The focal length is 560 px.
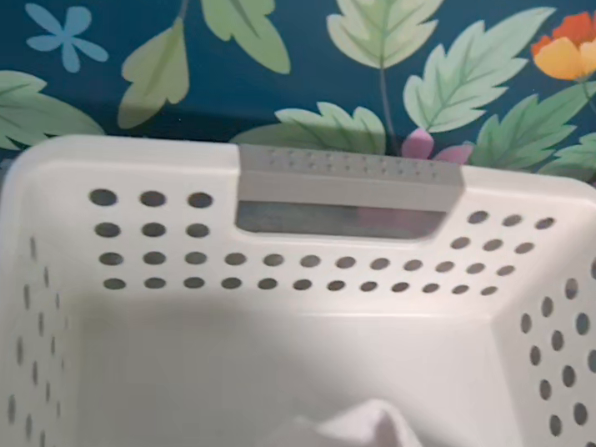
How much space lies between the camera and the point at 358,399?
0.23 metres

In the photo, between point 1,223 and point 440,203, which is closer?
point 1,223

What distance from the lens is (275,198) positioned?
0.19 meters

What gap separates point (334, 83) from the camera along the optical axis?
10.03 inches

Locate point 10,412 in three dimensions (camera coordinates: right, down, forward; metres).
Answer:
(-0.072, 0.046, 0.144)

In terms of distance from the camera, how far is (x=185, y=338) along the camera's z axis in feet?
0.74

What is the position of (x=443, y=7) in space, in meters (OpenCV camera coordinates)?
(0.058, -0.079, 0.230)

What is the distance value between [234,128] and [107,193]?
0.310ft

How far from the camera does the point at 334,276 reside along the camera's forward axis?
0.751ft

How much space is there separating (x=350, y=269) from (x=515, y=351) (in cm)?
8.9

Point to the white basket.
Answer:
(18, 445)

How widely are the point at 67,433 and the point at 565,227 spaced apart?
19.9 cm

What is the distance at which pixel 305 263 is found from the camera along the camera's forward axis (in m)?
0.22

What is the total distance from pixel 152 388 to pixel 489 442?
0.14m

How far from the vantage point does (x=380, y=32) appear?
0.777 feet

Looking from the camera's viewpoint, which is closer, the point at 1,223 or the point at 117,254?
the point at 1,223

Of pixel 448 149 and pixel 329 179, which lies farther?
pixel 448 149

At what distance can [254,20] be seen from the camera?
0.23 m
